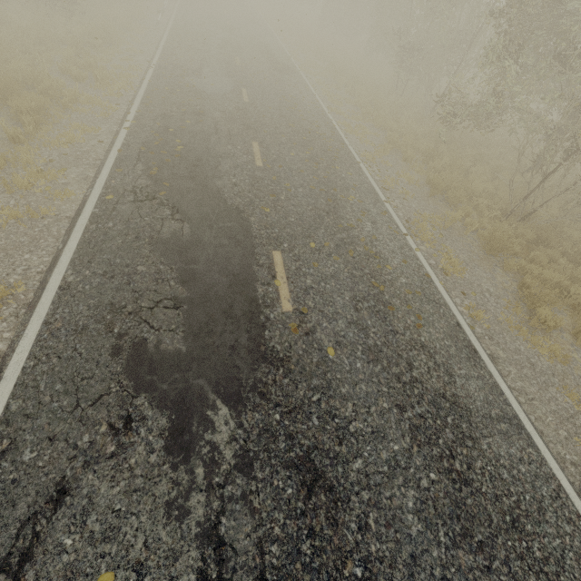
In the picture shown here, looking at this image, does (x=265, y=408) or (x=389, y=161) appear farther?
(x=389, y=161)

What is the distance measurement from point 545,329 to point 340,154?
25.0ft

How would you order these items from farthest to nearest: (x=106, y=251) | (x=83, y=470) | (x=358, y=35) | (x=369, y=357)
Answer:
1. (x=358, y=35)
2. (x=106, y=251)
3. (x=369, y=357)
4. (x=83, y=470)

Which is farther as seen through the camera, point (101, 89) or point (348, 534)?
point (101, 89)

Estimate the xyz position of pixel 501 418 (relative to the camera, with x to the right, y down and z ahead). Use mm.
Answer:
(3323, 2008, 4574)

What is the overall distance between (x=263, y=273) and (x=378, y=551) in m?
4.13

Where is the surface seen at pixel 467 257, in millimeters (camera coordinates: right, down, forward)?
(4711, -884, 7750)

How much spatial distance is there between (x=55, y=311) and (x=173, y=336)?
174cm

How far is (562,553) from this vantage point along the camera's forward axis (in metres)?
3.51

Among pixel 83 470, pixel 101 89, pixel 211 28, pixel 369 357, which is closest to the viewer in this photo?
pixel 83 470

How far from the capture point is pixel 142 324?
4.30 metres

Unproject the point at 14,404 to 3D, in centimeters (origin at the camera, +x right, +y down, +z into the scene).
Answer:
(-322, 133, 339)

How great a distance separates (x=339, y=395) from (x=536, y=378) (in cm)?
420

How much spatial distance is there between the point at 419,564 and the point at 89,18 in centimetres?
2384

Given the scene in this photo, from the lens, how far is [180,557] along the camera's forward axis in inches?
109

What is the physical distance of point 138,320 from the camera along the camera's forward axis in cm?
434

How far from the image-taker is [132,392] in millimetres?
3670

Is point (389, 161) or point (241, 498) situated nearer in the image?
point (241, 498)

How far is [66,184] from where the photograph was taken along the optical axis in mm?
6320

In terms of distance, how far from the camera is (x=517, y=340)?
239 inches

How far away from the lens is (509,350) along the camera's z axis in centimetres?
583

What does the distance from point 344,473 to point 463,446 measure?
73.9 inches

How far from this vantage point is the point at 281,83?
549 inches
